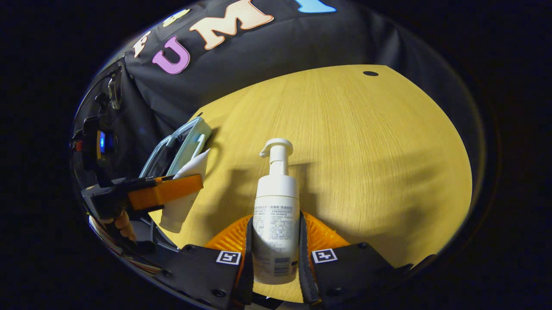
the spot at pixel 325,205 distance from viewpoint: 0.17 m
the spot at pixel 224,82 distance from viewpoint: 0.62 m
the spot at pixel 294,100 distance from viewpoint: 0.36 m
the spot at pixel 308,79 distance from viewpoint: 0.42 m
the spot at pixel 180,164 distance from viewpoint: 0.30 m
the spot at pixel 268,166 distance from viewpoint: 0.26 m
